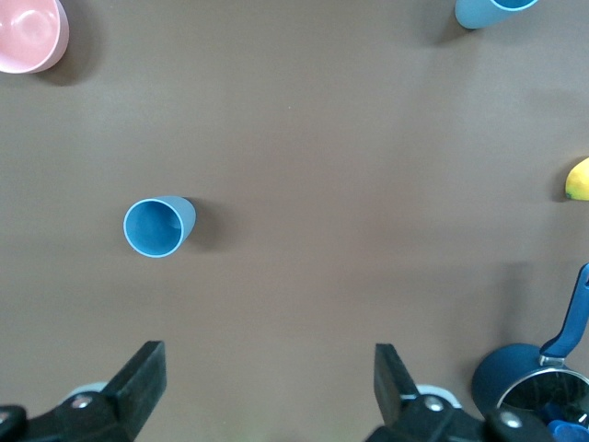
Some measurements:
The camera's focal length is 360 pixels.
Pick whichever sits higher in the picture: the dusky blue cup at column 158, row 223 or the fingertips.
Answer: The dusky blue cup at column 158, row 223 is higher in the picture.
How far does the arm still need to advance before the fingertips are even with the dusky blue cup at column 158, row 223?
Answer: That'd be 37.8 cm.
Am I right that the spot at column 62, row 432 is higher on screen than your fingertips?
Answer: No.
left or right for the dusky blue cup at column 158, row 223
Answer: My answer: left.
